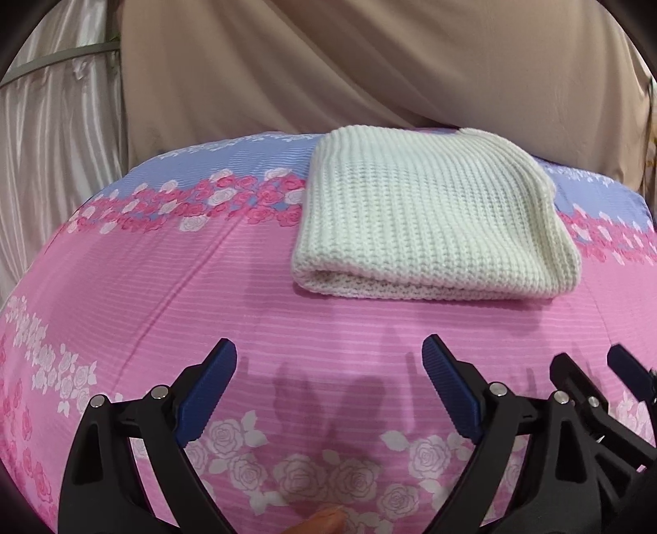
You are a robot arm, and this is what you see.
(1) Is the point at column 302, row 411 less than 5 cm away from where the picture was taken?
Solution: nope
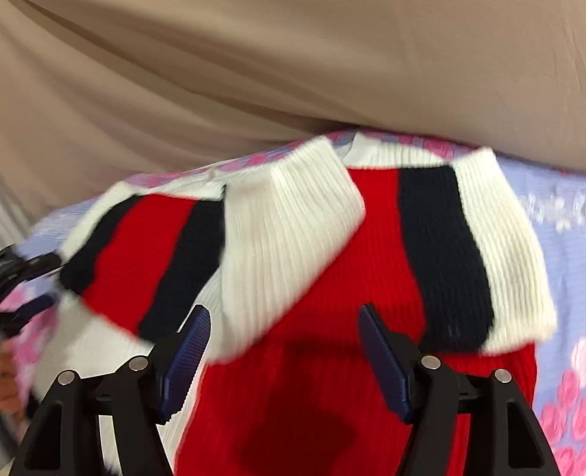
(2) Is the point at column 384, row 378 less than 10 cm away from where the picture was taken?
Solution: yep
